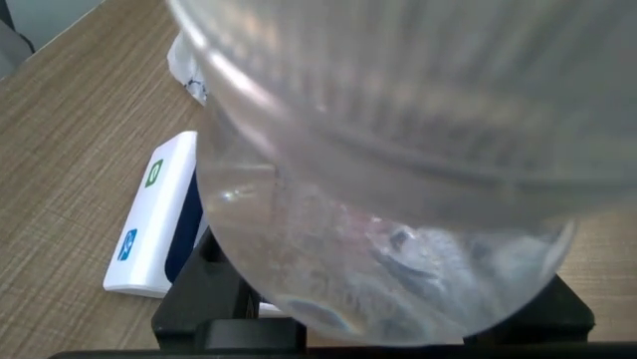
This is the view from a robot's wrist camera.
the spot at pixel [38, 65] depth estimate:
7.5 inches
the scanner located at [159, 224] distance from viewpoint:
6.7 inches
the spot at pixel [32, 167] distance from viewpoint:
6.9 inches
